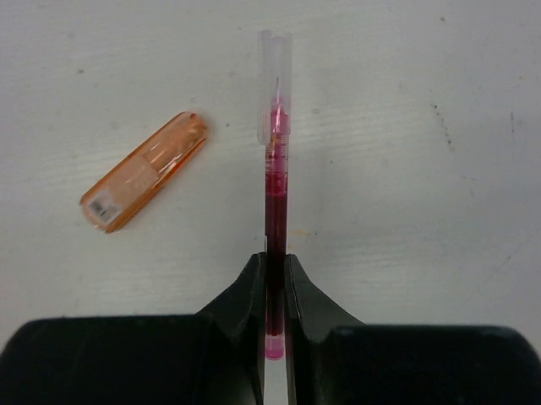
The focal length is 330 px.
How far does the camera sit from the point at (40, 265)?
Around 203 mm.
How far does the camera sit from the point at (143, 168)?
Around 180 mm.
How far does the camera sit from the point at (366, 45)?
Around 180 mm.
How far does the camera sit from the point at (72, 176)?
Around 195 mm.
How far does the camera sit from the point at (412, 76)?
Around 181 mm.
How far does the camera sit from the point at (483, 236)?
Around 192 mm.
